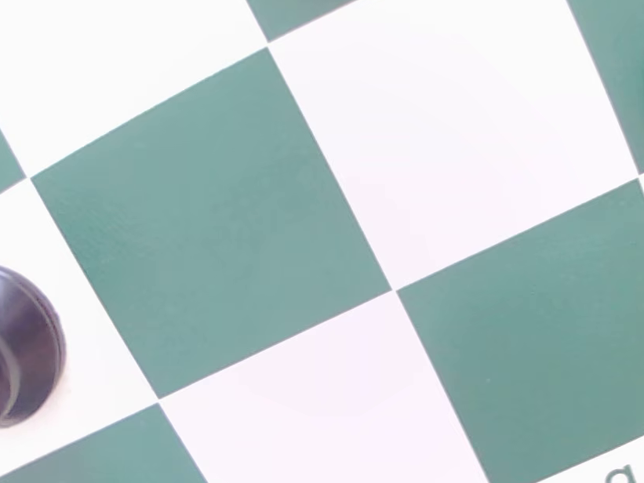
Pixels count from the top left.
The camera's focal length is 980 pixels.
So how far away from us is the spot at (x=89, y=180) in this picture?
A. 2.6 inches B. 9.5 inches C. 18.2 inches D. 5.0 inches
D
Distance of the spot at (x=112, y=68) from the lens?
A. 9.6 inches B. 4.8 inches C. 2.4 inches
B
please estimate depth for the spot at (x=129, y=102)
A. 1.7 inches B. 4.9 inches C. 8.2 inches D. 2.9 inches
B
Tell me the distance between the camera and the spot at (x=587, y=203).
A. 3.1 inches B. 2.0 inches C. 5.0 inches
C
I'd like the distance from the camera to the spot at (x=542, y=117).
A. 3.1 inches B. 4.9 inches
B
